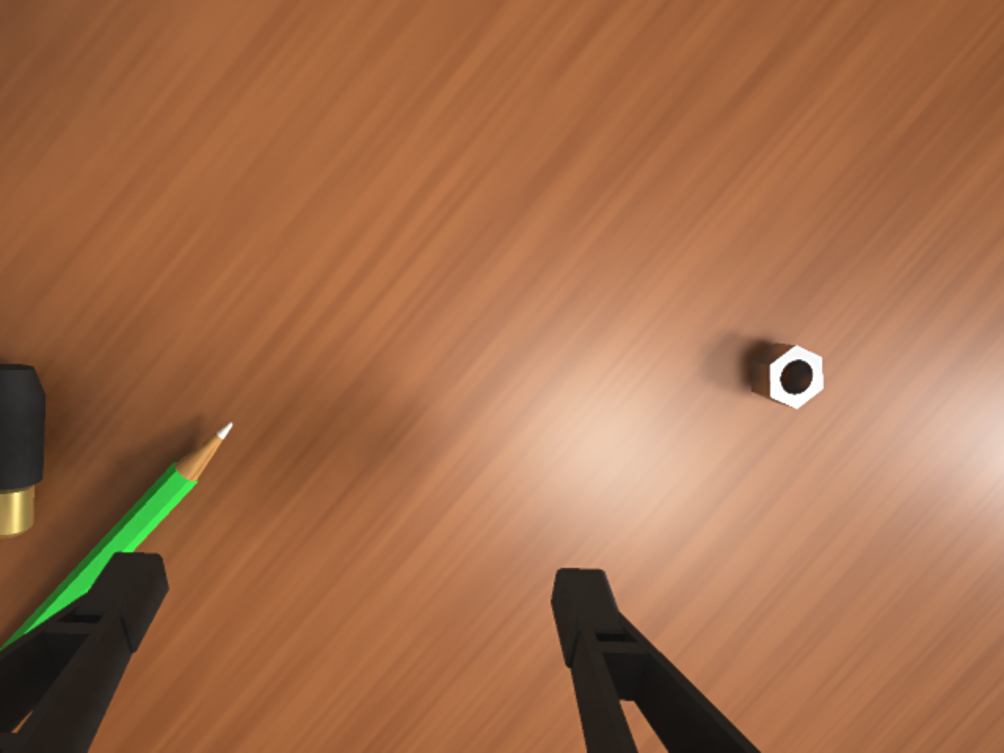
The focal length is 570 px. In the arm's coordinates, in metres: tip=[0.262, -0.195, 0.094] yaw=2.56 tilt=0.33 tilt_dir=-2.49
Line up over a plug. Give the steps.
Plug: at (7, 447)
Spot straight below the gripper: (359, 485)
Error right in the image ≈ -0.084 m
Error up in the image ≈ 0.014 m
Image right, in the arm's axes = (cos(yaw), sin(yaw)) = (cos(2.56), sin(2.56)) = (-0.836, 0.549)
Image up, in the arm's axes = (-sin(yaw), cos(yaw)) = (-0.549, -0.836)
Move = error right · image right + error up · image up = -0.084 · (-0.836, 0.549) + 0.014 · (-0.549, -0.836) = (0.063, -0.058) m
Target = tip + move = (0.262, -0.195) + (0.063, -0.058) = (0.325, -0.253) m
Length of the move = √(0.063² + (-0.058)²) = 0.086 m
Already lined up (within 0.02 m)? 0.086 ≥ 0.02, so no
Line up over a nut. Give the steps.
Nut: at (797, 381)
Spot straight below the gripper: (359, 485)
Error right in the image ≈ 0.129 m
Error up in the image ≈ 0.032 m
Image right, in the arm's axes = (cos(yaw), sin(yaw)) = (cos(2.56), sin(2.56)) = (-0.836, 0.549)
Image up, in the arm's axes = (-sin(yaw), cos(yaw)) = (-0.549, -0.836)
Move = error right · image right + error up · image up = 0.129 · (-0.836, 0.549) + 0.032 · (-0.549, -0.836) = (-0.125, 0.044) m
Target = tip + move = (0.262, -0.195) + (-0.125, 0.044) = (0.137, -0.151) m
Length of the move = √((-0.125)² + 0.044²) = 0.133 m
Already lined up (within 0.02 m)? 0.133 ≥ 0.02, so no
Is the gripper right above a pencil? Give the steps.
Pencil: at (129, 529)
Spot straight below the gripper: (359, 485)
Error right in the image ≈ -0.059 m
Error up in the image ≈ -0.009 m
Image right, in the arm's axes = (cos(yaw), sin(yaw)) = (cos(2.56), sin(2.56)) = (-0.836, 0.549)
Image up, in the arm's axes = (-sin(yaw), cos(yaw)) = (-0.549, -0.836)
Move = error right · image right + error up · image up = -0.059 · (-0.836, 0.549) + (-0.009) · (-0.549, -0.836) = (0.054, -0.025) m
Target = tip + move = (0.262, -0.195) + (0.054, -0.025) = (0.316, -0.220) m
Length of the move = √(0.054² + (-0.025)²) = 0.060 m
Lined up (within 0.02 m)? 0.060 ≥ 0.02, so no
